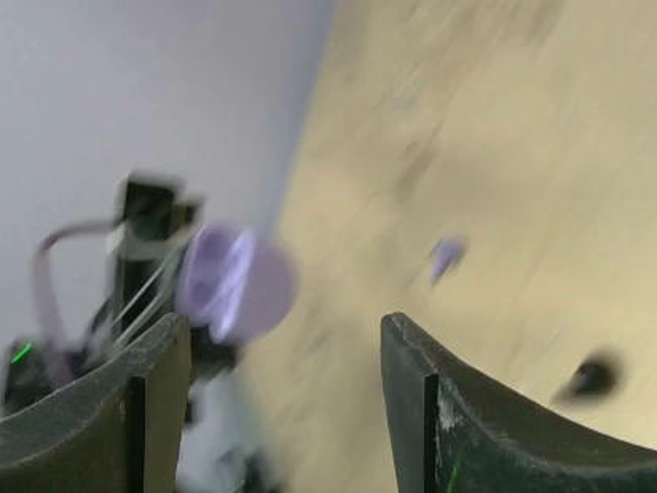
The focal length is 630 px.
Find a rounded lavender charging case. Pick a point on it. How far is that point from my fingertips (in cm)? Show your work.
Where the fingertips would meet: at (284, 325), depth: about 15.0 cm
Rounded lavender charging case: at (238, 283), depth: about 27.6 cm
Forward = object depth - fingertip depth = 27.6 - 15.0 = 12.6 cm
Right of the fingertips: about -2.1 cm
Down from the fingertips: about -0.5 cm
Straight-line distance = sqrt(forward^2 + right^2 + down^2) = sqrt(12.6^2 + (-2.1)^2 + (-0.5)^2) = 12.8 cm
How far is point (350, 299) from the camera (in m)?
0.504
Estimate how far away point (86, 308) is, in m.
0.761
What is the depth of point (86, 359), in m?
0.401
